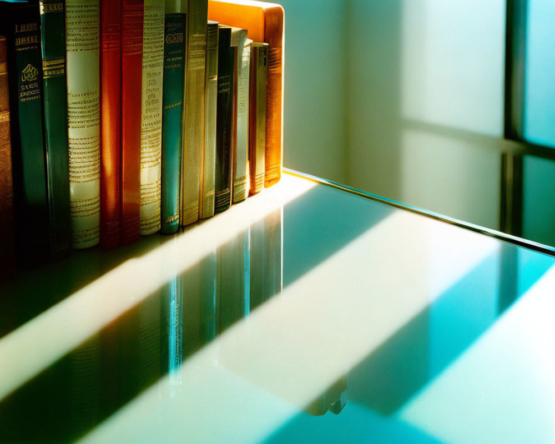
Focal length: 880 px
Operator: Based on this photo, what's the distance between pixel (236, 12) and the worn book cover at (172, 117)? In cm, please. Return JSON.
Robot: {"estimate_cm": 16.7}
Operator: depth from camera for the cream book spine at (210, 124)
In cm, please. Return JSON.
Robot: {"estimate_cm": 90.6}
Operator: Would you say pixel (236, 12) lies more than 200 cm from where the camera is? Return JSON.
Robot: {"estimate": false}
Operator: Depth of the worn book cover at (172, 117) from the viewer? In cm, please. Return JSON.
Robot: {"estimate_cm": 86.7}
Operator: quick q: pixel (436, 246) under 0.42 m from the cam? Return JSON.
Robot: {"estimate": false}
